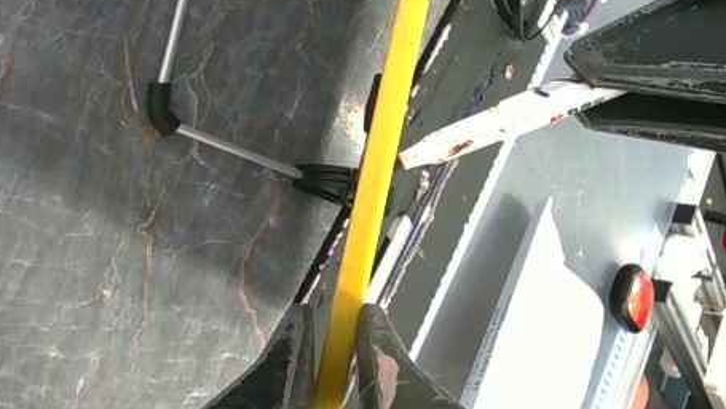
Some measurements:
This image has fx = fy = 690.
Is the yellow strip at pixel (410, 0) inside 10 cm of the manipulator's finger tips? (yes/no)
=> yes
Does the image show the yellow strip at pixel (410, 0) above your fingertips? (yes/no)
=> yes
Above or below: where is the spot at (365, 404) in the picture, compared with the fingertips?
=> below
